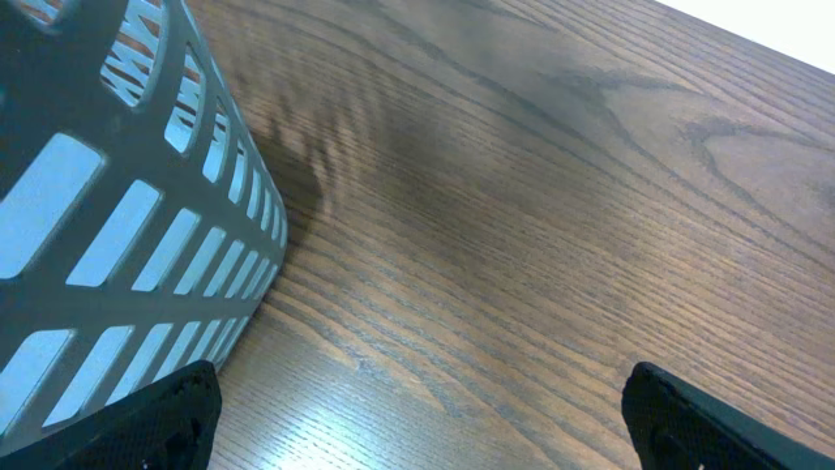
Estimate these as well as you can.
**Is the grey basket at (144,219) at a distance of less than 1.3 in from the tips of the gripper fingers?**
No

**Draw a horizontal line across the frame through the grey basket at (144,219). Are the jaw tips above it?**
No

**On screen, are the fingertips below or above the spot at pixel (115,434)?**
Above

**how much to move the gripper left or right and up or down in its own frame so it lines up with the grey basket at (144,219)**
2.5 in to the left; 1.3 in up

